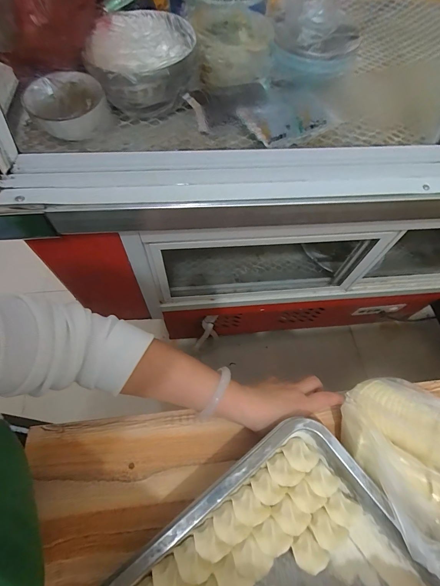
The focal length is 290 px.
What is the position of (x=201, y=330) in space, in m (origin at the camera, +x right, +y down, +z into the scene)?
(-0.065, 0.132, 1.028)

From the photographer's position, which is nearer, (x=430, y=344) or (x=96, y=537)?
(x=96, y=537)

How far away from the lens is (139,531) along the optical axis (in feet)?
1.062

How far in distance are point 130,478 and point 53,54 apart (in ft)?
1.834

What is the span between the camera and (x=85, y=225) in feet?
1.288

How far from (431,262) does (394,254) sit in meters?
0.102

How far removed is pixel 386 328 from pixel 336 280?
2.153ft

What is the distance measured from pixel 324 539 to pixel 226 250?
1.981ft

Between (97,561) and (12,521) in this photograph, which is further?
(97,561)

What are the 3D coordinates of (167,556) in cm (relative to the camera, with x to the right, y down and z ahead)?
(-5.2, 25.8, 28.6)

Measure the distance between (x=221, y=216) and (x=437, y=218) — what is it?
1.126 feet

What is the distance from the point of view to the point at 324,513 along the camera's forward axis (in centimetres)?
30.7

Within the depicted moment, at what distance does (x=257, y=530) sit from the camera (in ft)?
0.971

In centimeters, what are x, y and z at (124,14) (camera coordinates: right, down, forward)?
(-15.5, -45.3, 47.5)

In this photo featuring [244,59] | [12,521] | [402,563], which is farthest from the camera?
[244,59]

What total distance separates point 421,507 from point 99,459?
35.3cm

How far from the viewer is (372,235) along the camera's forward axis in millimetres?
517

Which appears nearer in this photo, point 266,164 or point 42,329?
point 42,329

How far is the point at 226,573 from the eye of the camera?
0.277m

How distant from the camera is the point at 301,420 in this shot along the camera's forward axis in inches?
12.75

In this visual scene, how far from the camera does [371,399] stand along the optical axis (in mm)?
367

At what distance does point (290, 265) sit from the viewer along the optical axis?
2.510 ft

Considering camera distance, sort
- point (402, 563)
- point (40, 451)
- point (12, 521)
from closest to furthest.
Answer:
point (12, 521) → point (402, 563) → point (40, 451)
